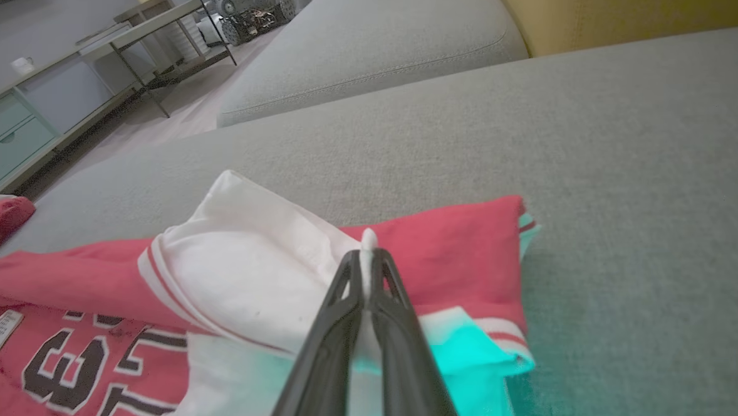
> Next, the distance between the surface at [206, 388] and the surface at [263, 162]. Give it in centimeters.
19.2
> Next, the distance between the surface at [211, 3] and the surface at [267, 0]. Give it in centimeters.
58.7
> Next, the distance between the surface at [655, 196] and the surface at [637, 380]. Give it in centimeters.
8.9
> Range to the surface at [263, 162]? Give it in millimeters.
270
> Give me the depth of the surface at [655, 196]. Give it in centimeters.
14.2
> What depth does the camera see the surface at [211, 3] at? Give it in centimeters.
300.5
